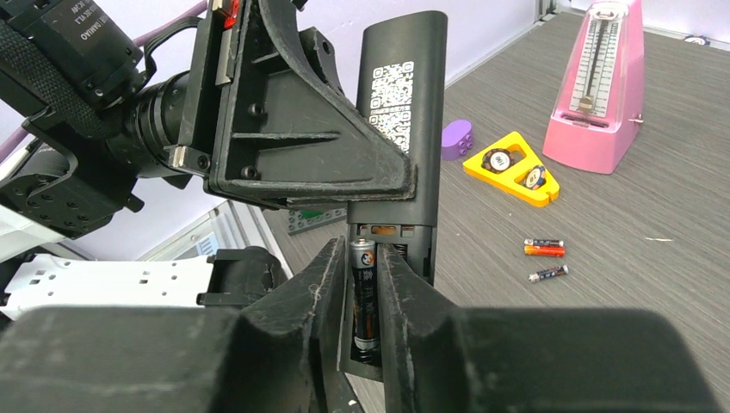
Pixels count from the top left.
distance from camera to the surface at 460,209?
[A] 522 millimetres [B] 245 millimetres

A

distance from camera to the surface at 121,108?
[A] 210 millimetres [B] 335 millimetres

A

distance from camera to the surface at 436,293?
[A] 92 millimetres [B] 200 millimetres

A

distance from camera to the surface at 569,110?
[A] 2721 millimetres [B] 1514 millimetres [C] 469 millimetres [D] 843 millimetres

C

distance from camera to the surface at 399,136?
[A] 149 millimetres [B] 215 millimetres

A

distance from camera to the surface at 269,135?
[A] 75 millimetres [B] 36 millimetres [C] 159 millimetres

C

